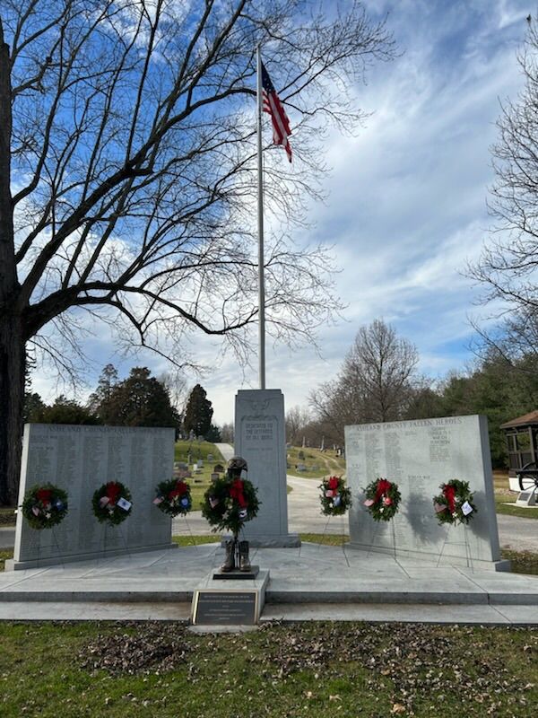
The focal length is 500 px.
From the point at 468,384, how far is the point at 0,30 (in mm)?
48213

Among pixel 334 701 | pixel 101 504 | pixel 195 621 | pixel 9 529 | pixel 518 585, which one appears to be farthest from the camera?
pixel 9 529

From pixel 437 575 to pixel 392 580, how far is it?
85 cm

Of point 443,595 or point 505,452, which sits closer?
point 443,595

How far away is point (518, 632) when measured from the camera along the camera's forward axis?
5.29 m

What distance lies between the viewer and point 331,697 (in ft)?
12.9

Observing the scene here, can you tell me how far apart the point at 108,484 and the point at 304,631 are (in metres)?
5.21

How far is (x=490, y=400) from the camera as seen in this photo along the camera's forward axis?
46500 millimetres

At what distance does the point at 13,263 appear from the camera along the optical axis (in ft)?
52.6

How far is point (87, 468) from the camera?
9.33m

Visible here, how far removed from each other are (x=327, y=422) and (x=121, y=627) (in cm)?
3895

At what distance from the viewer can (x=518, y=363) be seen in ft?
70.5

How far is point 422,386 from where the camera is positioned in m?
43.7

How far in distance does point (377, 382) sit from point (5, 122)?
2824 centimetres

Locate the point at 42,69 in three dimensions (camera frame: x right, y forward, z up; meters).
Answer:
(-7.53, 16.70, 9.62)

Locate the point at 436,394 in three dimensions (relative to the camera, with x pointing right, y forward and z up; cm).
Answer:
(1836, 5512, -389)

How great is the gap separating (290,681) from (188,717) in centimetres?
95

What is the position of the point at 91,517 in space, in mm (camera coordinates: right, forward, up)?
(-3290, 9328, -2940)

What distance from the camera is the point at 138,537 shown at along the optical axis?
988cm

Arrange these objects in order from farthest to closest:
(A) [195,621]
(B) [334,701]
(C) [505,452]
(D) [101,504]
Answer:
(C) [505,452] > (D) [101,504] > (A) [195,621] > (B) [334,701]

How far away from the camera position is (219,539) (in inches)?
473

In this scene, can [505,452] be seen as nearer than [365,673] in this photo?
No

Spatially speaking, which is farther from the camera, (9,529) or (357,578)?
(9,529)
